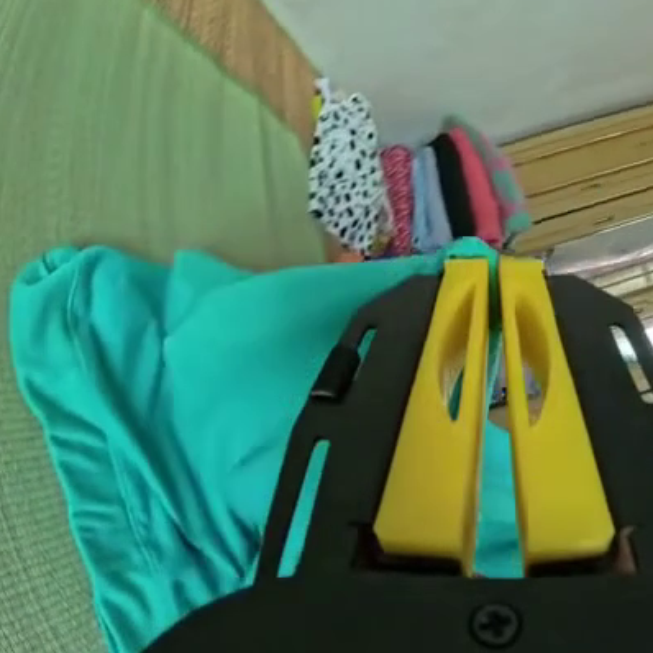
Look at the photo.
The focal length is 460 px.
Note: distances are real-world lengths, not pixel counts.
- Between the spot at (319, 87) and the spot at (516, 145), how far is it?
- 1.10 m
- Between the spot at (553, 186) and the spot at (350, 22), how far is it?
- 1.19 m
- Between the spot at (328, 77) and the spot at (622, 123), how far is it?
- 1.40 m
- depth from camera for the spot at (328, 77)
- 1.37 m
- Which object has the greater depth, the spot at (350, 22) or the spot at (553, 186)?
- the spot at (553, 186)
